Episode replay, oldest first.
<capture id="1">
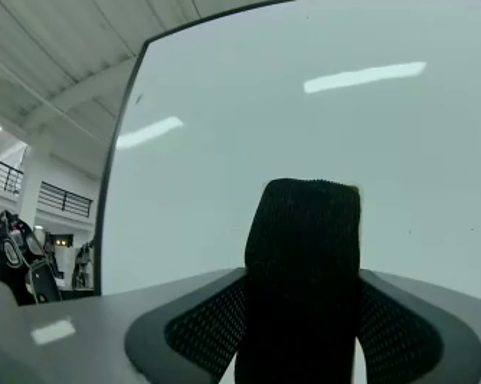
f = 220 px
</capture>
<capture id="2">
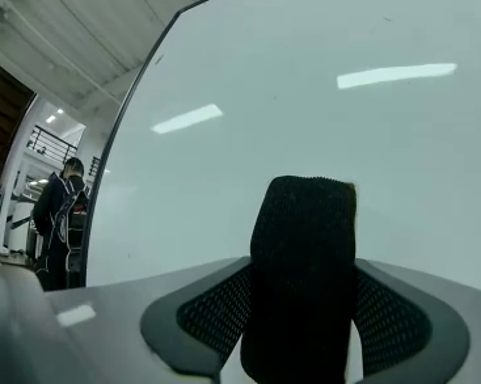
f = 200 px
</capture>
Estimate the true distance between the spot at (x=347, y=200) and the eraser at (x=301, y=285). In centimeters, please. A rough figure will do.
about 5 centimetres
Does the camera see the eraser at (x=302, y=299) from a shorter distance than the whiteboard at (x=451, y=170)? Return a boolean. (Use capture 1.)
true
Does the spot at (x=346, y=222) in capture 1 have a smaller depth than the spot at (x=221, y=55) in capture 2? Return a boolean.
true
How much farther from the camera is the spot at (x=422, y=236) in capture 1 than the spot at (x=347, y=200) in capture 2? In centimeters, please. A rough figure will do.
8 centimetres
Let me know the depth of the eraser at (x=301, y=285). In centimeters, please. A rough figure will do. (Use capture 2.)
about 9 centimetres
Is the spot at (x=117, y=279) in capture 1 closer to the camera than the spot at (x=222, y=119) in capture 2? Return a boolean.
false
